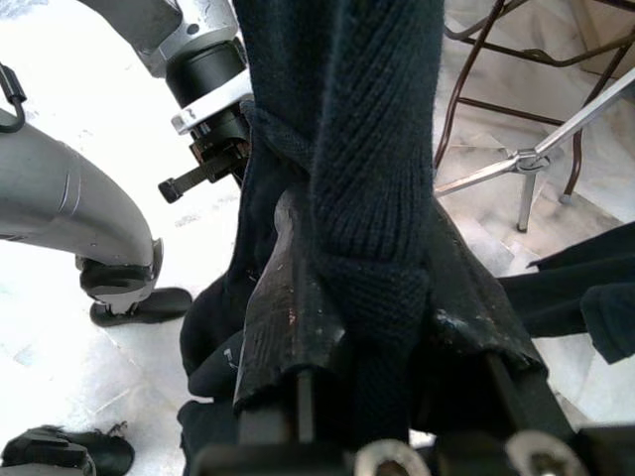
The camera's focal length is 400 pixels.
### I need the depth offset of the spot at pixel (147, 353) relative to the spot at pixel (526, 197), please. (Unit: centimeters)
-21.2 cm

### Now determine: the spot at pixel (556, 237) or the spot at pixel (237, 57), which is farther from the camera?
The spot at pixel (556, 237)

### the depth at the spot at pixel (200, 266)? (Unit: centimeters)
87.2 cm

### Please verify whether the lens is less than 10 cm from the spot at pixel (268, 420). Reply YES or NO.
YES

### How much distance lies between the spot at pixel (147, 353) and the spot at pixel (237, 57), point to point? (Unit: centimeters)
69.7 cm

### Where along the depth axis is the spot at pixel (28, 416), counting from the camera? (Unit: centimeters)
70.2 cm

